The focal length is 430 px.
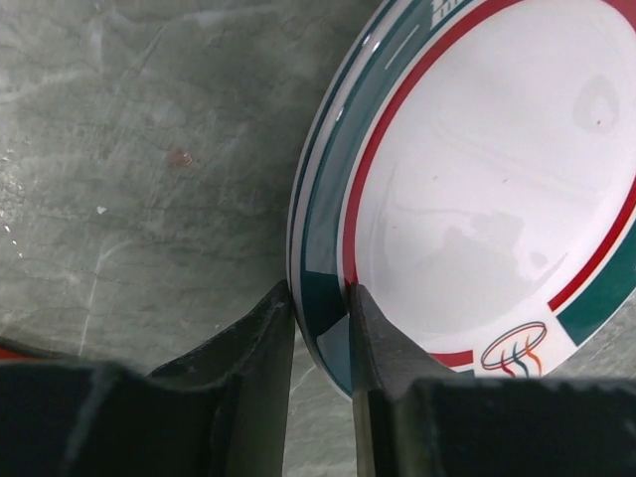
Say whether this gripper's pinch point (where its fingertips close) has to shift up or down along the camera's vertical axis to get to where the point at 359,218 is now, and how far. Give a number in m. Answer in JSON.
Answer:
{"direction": "up", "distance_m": 0.025}

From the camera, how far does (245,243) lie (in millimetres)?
152

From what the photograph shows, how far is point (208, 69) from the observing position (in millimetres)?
123

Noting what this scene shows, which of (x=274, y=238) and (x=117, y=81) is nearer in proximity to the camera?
(x=117, y=81)

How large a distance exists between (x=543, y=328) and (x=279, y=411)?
0.16m

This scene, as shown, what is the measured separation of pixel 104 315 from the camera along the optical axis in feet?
0.48

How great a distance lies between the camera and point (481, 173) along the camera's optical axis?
16.0 centimetres

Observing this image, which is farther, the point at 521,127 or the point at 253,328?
the point at 521,127

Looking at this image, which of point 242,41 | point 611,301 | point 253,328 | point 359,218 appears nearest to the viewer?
point 253,328

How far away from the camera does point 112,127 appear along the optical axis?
12.2 centimetres

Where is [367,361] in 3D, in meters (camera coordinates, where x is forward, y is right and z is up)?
(0.081, 0.009, -0.023)

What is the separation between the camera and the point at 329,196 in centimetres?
12.4

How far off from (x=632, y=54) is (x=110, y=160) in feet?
0.60

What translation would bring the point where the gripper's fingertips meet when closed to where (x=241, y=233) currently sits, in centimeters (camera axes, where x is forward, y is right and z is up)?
(0.0, -2.8, 2.0)

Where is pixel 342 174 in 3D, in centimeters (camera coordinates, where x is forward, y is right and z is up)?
(12.4, 0.7, 1.8)

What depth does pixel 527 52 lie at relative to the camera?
0.14m

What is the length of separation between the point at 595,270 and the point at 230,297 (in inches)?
6.90

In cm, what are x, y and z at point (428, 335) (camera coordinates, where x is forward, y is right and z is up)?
(18.8, 4.9, -4.3)

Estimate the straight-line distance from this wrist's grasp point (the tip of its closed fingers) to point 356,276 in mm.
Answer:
13

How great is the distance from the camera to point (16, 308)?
0.441 feet

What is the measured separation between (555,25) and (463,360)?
142 mm

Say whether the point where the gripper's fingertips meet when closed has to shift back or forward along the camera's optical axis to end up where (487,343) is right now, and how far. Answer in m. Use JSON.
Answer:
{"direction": "forward", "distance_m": 0.051}

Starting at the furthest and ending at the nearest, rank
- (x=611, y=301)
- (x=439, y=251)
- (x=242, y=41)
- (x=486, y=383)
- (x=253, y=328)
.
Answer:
(x=611, y=301)
(x=439, y=251)
(x=242, y=41)
(x=253, y=328)
(x=486, y=383)

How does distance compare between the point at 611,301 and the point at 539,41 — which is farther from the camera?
the point at 611,301

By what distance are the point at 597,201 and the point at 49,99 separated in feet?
0.69

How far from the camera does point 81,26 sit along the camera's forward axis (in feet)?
0.36

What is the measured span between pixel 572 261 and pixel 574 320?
33mm
